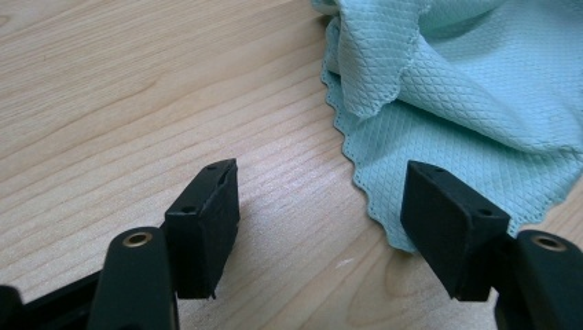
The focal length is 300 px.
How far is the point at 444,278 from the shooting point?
0.234 ft

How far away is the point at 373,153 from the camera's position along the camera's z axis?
11.7cm

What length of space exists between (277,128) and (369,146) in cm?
3.9

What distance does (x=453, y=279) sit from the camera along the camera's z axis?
6.8 cm

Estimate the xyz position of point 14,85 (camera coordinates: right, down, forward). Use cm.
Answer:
(-13.1, -3.7, 14.0)

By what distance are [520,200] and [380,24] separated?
2.85 inches

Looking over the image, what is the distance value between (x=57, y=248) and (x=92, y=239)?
0.01 metres

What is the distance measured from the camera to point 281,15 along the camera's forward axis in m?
0.17

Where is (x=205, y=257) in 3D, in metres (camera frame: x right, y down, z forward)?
(-0.019, 0.020, 0.066)

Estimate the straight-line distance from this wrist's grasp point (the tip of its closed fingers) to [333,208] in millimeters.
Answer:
11

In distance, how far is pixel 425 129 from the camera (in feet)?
0.37

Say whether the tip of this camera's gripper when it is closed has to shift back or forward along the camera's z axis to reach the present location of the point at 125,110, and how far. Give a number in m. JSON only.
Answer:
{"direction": "forward", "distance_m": 0.019}

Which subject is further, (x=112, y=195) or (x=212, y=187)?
(x=112, y=195)

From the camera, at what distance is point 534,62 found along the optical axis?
140 millimetres

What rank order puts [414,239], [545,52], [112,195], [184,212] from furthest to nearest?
[545,52] > [112,195] > [414,239] > [184,212]

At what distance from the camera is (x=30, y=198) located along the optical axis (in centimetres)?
11.1

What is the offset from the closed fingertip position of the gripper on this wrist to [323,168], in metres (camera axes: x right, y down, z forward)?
(0.003, -0.006, 0.004)

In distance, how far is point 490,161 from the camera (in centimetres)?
10.4

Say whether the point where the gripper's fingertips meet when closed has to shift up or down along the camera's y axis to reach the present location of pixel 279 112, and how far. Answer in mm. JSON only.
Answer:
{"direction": "up", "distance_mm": 31}

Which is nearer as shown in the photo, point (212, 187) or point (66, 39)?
point (212, 187)

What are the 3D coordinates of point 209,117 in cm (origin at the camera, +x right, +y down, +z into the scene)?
(-3.6, -2.1, 13.1)

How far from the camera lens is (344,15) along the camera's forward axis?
92mm

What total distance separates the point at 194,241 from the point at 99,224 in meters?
0.06

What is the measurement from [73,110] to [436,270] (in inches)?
6.08

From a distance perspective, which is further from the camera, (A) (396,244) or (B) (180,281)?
(A) (396,244)

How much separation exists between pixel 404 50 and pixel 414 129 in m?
0.03

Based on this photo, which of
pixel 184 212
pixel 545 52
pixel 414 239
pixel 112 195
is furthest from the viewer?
pixel 545 52
